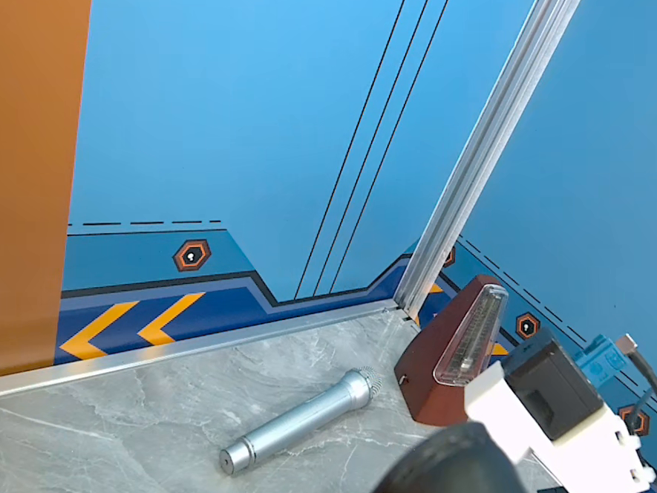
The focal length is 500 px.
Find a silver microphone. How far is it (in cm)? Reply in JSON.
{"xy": [275, 436], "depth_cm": 54.2}
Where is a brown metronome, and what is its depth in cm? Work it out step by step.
Position in the image: (443, 358)
Edge pixels: (420, 422), (471, 280)
Span in pixels = √((471 - 420)² + (422 - 280)²) = 151 px
True span ≈ 19.7 cm
Distance = focal length · true span / span in pixels = 500 · 19.7 / 151 = 65.2 cm
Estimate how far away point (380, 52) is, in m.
0.607
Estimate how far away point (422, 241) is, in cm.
91.9
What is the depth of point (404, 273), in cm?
94.8
